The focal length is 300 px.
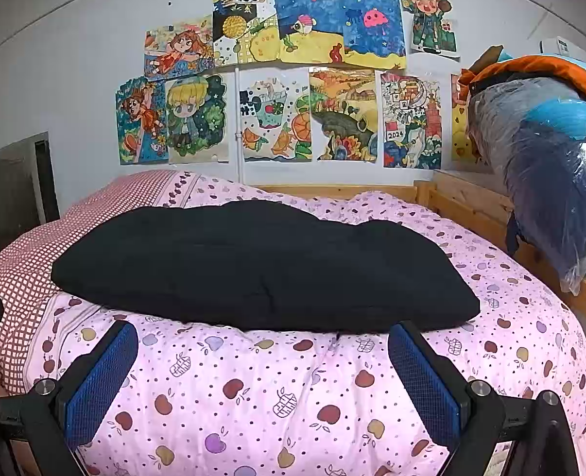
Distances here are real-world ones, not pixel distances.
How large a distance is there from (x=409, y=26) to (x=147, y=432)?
1389 millimetres

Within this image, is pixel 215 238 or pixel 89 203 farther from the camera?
pixel 89 203

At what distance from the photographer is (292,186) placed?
3.591 ft

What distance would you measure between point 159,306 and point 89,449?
183mm

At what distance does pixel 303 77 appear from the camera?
1.013m

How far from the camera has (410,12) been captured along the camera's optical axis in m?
0.892

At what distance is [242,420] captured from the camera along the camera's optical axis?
0.216 metres

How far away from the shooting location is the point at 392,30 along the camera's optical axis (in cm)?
92.9

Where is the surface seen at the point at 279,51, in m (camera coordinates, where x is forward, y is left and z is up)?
(0.972, 0.034, 0.702)

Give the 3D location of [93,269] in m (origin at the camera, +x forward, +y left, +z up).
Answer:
(0.306, 0.243, -0.039)

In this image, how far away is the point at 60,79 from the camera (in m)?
0.983

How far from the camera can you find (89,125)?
1072 millimetres

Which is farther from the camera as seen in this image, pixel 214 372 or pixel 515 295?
pixel 515 295

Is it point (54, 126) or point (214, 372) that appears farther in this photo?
point (54, 126)

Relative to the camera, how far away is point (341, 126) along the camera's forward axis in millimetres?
1073

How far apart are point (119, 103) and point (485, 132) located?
4.402ft

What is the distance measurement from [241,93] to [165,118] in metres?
0.331

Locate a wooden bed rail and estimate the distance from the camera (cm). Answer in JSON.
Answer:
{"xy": [472, 201], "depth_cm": 78.2}
